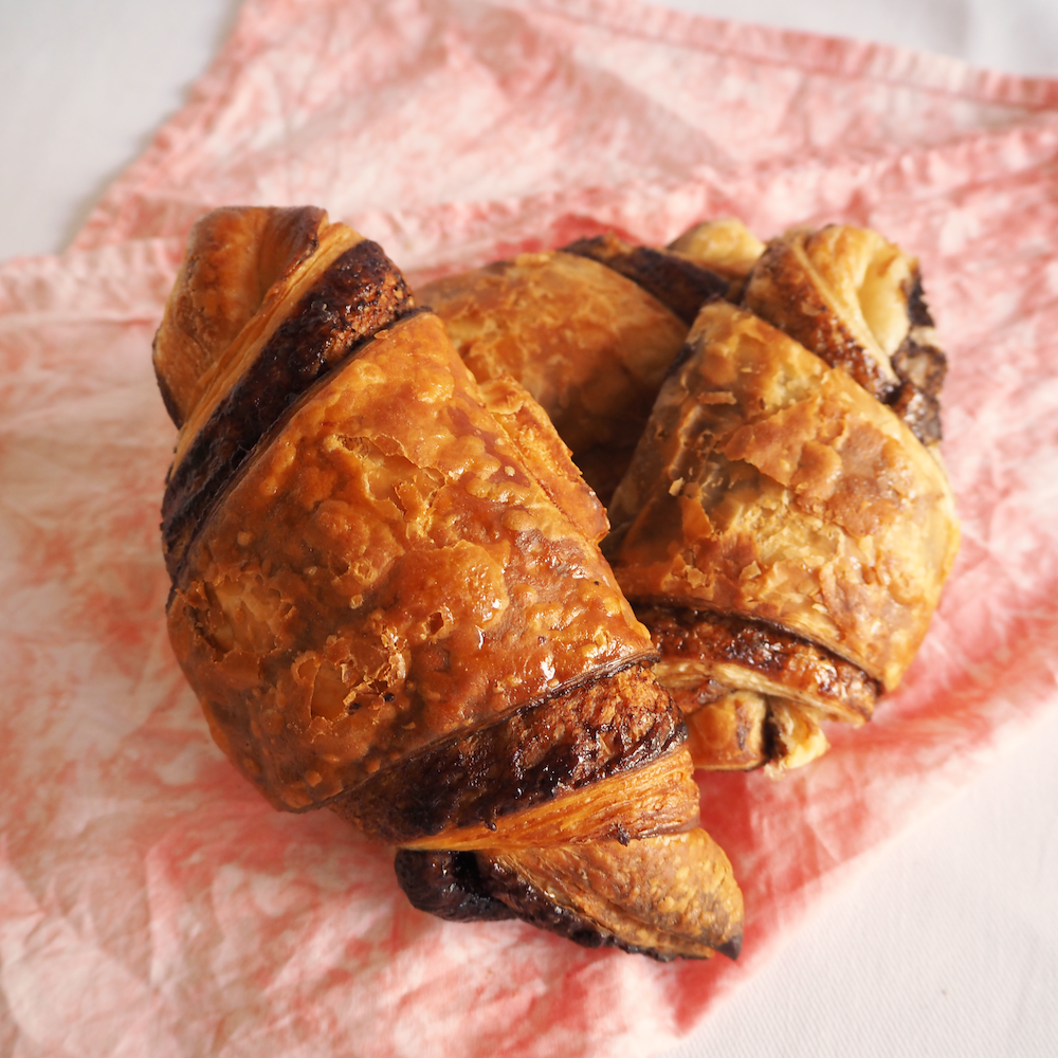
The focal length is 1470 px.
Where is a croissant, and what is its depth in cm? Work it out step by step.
Position in the image: (414, 599)
Endpoints: (192, 234), (652, 953)
Size in the image = √((652 − 192)² + (953 − 234)²) = 854 px
Actual size ≈ 13.0 cm
Distance from the camera = focal length × actual size ÷ size in the image = 1470 × 13.0 ÷ 854 = 22.4 cm
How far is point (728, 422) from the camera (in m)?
0.253
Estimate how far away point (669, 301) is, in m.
0.297
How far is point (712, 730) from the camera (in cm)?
25.4
